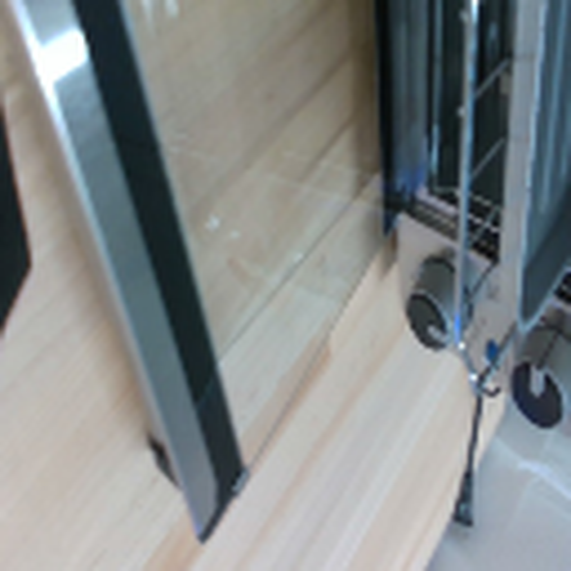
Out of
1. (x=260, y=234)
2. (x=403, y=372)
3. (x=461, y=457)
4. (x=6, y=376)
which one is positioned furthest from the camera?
(x=461, y=457)

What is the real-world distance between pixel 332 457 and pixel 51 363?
243 millimetres

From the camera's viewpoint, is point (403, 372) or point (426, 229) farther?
point (403, 372)

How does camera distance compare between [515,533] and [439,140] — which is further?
[515,533]

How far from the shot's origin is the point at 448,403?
57.4cm

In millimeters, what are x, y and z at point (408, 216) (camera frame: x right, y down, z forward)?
(75, -31, 338)

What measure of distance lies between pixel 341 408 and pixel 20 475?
0.23 meters

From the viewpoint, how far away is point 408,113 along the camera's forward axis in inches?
12.23

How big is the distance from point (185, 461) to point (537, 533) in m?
0.60

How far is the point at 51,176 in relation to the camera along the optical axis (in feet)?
0.63

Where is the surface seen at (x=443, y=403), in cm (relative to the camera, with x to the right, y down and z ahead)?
(16.1, 9.1, 56.4)

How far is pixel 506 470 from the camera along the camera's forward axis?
2.395 feet

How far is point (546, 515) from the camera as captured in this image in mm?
701

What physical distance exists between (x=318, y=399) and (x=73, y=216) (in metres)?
0.21

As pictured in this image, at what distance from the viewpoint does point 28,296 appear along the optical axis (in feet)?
0.65

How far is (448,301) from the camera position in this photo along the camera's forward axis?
1.042 feet

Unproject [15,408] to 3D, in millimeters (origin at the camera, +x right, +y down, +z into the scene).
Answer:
(-100, 35, 206)

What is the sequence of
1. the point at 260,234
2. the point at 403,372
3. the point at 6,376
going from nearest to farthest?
the point at 6,376 < the point at 260,234 < the point at 403,372

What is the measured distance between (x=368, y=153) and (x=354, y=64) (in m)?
0.04

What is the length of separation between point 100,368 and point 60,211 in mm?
55

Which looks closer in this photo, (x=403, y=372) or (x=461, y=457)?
(x=403, y=372)

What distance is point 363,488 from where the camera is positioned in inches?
18.40

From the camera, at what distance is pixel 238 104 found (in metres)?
0.24
